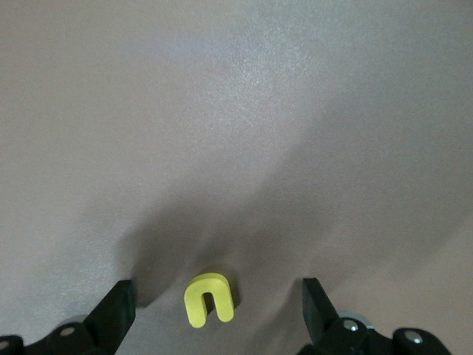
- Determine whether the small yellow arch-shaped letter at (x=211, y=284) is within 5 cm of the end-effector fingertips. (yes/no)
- Yes.
